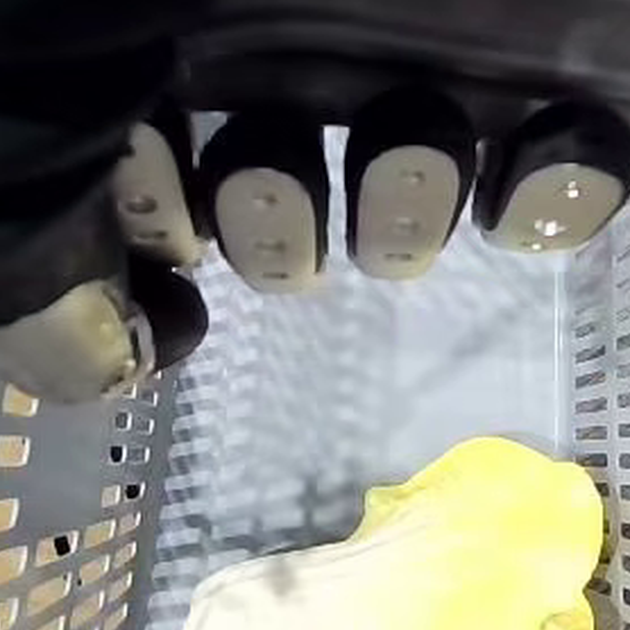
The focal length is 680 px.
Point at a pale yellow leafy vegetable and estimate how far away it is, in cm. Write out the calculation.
Pixel: (445, 617)
Edges: (192, 598), (584, 585)
Size in pixels = √((584 - 192)² + (598 - 585)²) = 392 px
Real size ≈ 16.3 cm
Distance from the camera = focal length · real size / size in pixels = 680 · 16.3 / 392 = 28.3 cm
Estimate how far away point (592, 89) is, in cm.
8.3
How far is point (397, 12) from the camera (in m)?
0.074
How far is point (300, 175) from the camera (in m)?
0.086
